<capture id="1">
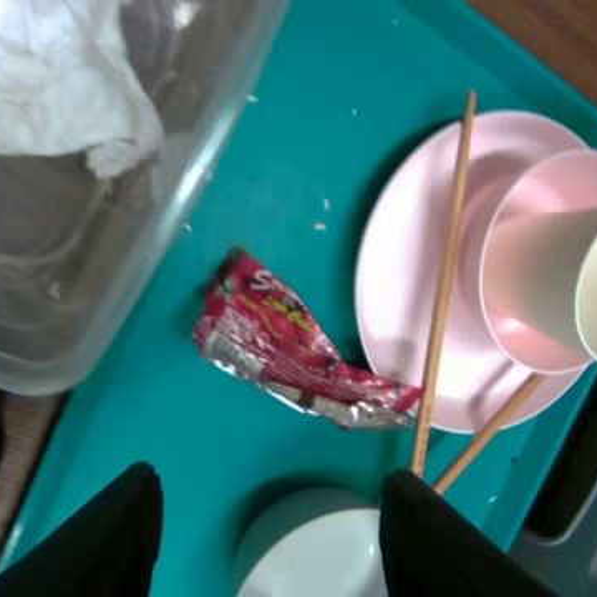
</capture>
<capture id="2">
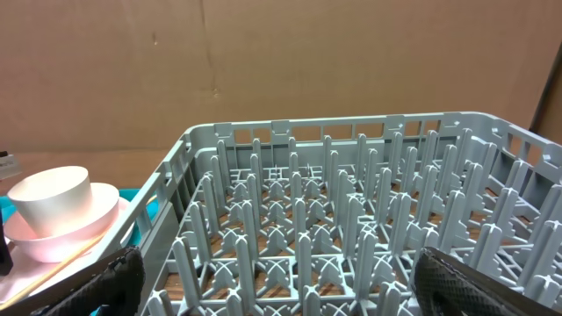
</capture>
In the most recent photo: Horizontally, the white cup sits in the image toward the left.
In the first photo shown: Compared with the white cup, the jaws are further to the left in the image.
